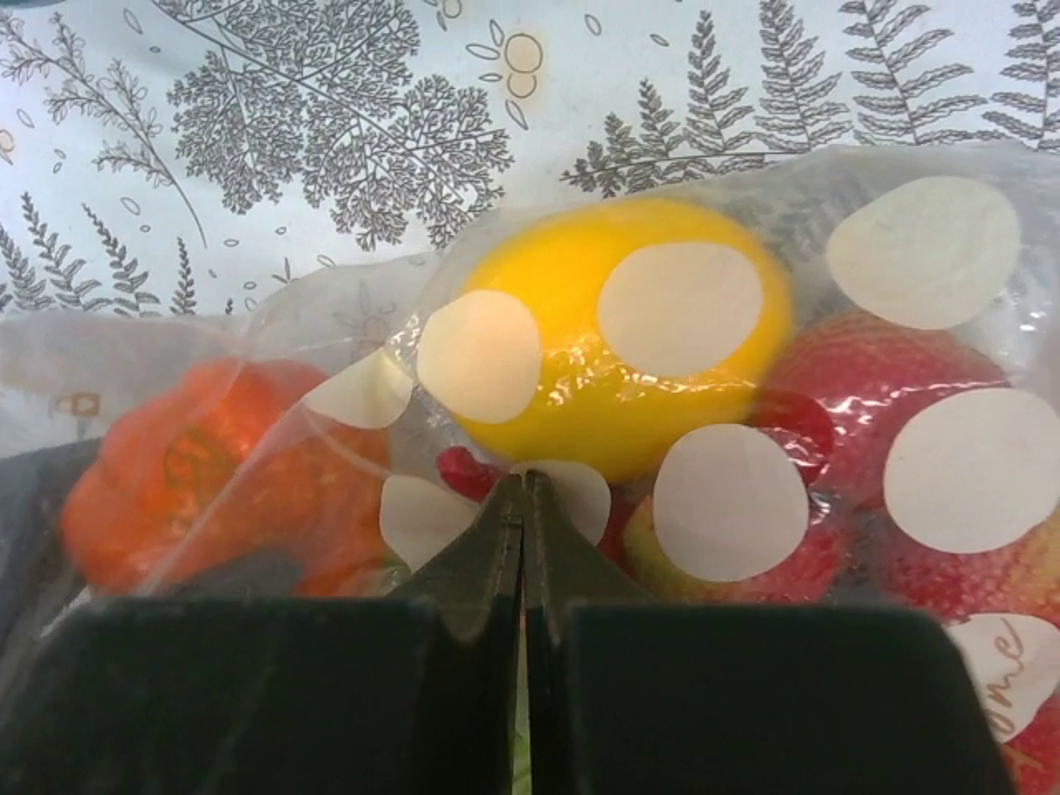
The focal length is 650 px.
The width of the yellow lemon is 69 millimeters.
The distance from the camera to the yellow lemon comes out to 124 millimeters.
